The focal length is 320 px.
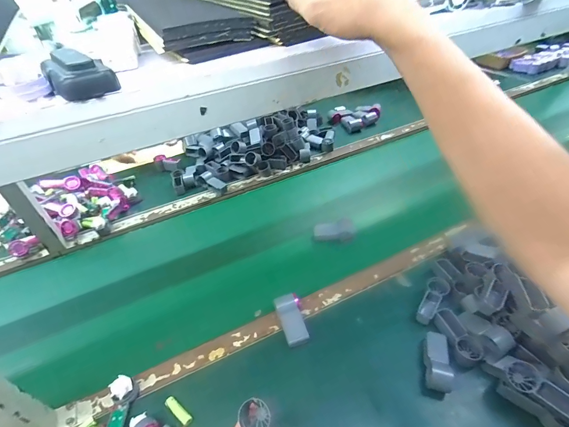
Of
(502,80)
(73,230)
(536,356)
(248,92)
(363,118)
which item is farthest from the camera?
(502,80)

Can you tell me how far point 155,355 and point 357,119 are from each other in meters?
1.008

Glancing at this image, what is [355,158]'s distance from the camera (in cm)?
81.0

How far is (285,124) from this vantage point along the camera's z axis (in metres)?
1.056

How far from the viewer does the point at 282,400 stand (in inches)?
19.94

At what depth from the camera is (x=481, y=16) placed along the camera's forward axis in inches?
18.39

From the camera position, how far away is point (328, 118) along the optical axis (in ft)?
4.177

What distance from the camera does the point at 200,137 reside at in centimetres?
109.1

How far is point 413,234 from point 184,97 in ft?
1.994

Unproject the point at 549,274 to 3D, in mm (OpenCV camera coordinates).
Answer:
(224, 52, 274)

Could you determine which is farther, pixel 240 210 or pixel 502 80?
pixel 502 80

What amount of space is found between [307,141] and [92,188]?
26.31 inches

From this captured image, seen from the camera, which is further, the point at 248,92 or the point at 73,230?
the point at 73,230

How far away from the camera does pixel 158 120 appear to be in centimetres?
33.0

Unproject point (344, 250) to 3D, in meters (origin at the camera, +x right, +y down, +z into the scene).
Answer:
(0.157, 0.096, 0.848)

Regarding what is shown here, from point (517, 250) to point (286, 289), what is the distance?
66.2cm

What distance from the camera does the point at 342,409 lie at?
0.490 m

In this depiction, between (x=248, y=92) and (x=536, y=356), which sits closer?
(x=248, y=92)

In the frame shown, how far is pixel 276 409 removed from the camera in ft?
1.634

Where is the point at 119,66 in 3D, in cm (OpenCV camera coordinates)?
(-17.9, -15.9, 35.0)

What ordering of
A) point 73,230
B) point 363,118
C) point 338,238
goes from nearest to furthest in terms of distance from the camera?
point 338,238
point 73,230
point 363,118

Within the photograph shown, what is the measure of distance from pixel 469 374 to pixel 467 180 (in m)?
0.383

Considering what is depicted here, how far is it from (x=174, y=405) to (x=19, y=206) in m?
0.556
